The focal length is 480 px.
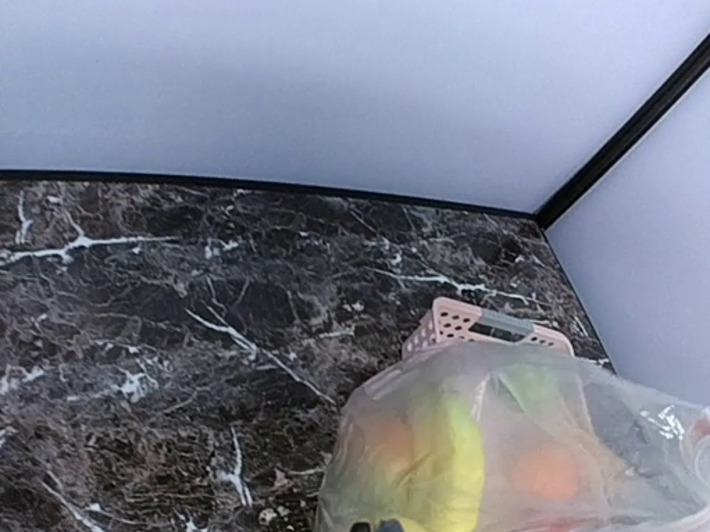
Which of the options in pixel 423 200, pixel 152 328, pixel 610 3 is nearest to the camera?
pixel 152 328

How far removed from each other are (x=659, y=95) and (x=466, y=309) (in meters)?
0.565

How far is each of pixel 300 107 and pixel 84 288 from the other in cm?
31.2

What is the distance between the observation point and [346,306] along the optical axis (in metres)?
0.533

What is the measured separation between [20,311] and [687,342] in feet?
2.976

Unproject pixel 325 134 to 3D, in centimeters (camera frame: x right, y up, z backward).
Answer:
(-3.7, 16.6, -58.4)

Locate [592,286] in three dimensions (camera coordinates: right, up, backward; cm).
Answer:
(45.0, -3.6, -82.7)

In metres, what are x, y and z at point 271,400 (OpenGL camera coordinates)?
(-0.078, -0.124, -0.426)

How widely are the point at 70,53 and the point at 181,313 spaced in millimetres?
283

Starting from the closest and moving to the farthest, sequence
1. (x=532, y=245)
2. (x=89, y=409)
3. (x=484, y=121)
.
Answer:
(x=89, y=409) → (x=484, y=121) → (x=532, y=245)

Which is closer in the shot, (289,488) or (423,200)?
(289,488)

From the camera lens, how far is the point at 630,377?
0.742m

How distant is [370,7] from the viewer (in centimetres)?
45.1

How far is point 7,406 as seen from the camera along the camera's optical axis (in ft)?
1.011

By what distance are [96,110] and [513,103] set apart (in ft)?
1.763

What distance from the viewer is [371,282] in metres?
0.572

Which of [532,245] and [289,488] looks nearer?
[289,488]

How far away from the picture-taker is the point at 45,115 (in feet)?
1.372

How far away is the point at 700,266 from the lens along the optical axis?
0.637 metres

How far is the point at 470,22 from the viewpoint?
497 millimetres

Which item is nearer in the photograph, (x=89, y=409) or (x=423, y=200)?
(x=89, y=409)

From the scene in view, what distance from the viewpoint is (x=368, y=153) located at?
2.080ft

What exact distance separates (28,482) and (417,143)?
60.1 cm
